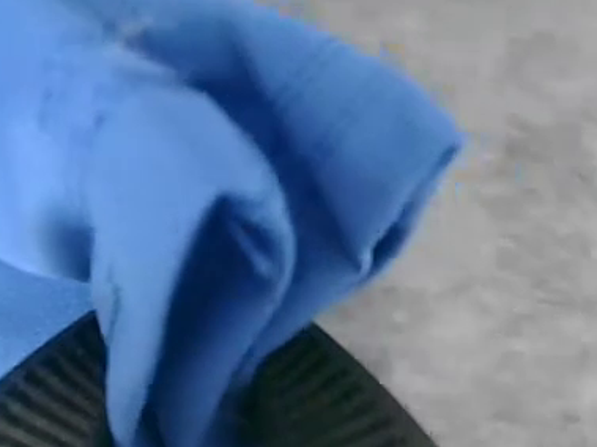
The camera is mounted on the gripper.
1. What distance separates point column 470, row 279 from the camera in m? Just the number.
0.156
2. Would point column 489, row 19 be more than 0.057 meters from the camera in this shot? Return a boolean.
true
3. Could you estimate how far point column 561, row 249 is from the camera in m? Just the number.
0.156
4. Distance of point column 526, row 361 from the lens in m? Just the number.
0.163
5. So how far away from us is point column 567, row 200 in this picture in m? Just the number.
0.154
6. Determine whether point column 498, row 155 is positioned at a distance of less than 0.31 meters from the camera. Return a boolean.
true
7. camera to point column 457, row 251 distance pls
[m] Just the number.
0.154
